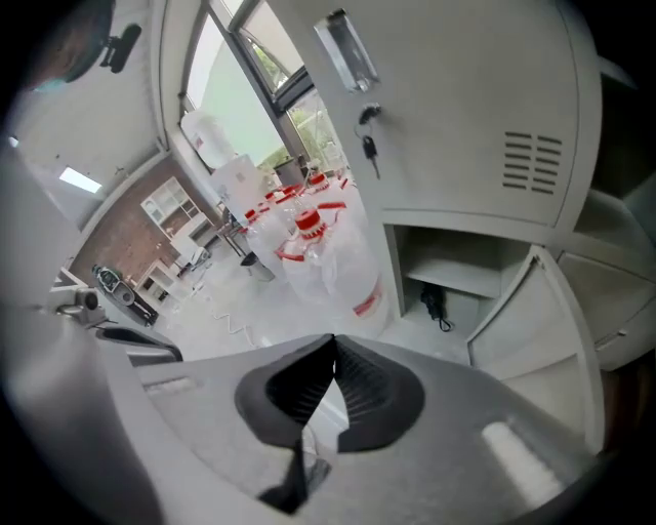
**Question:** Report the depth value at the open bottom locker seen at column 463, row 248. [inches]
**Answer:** 15.3 inches

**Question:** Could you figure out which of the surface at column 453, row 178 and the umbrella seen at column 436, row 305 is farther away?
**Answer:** The umbrella seen at column 436, row 305

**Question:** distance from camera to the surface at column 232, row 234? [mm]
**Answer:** 1583 millimeters

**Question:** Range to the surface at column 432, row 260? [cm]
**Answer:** 41.5 centimeters

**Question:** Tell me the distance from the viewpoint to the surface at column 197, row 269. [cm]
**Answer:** 269.1 centimeters

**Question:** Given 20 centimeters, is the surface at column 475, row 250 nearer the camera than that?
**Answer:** No

